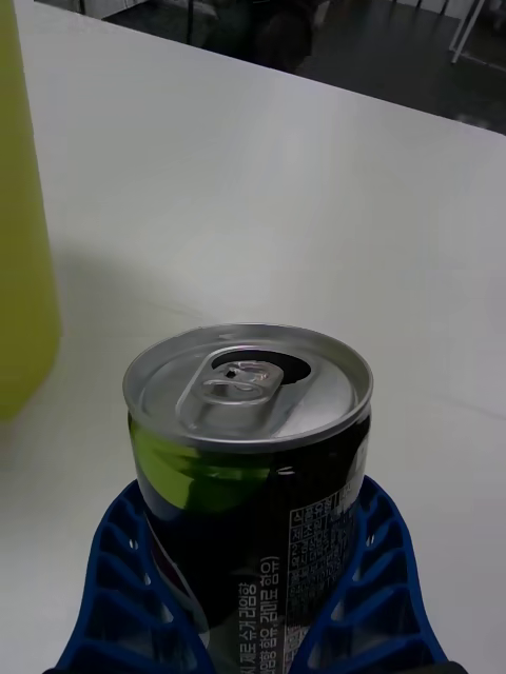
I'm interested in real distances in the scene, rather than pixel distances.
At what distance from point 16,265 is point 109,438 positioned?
0.378 ft

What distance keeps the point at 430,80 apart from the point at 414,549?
3662 millimetres

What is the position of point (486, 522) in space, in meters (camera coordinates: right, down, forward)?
(0.149, 0.115, 0.256)

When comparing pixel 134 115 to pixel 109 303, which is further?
pixel 134 115

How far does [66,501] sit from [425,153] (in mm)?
610

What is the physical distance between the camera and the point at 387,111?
0.659 meters

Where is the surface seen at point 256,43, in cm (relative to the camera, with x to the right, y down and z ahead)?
(3.4, -126.5, 174.4)

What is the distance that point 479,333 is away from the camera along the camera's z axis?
1.200 ft

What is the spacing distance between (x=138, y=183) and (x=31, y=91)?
252 mm

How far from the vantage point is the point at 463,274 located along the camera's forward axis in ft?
1.369

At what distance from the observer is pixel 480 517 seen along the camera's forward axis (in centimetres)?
25.8

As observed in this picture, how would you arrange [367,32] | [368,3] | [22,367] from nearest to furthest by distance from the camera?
[22,367], [367,32], [368,3]

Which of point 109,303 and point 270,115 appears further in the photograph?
point 270,115

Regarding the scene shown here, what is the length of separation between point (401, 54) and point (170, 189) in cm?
380.6

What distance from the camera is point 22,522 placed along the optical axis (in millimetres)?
219

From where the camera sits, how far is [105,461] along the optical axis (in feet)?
0.808

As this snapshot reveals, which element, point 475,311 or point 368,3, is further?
point 368,3

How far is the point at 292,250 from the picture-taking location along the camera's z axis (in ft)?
1.314

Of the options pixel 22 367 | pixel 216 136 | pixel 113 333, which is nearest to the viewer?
pixel 22 367

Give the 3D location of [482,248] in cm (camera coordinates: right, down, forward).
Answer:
(25.7, -10.2, 45.2)

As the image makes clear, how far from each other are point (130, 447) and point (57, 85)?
53.8 cm

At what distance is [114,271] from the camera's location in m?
0.349

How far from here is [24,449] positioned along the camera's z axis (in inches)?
9.60
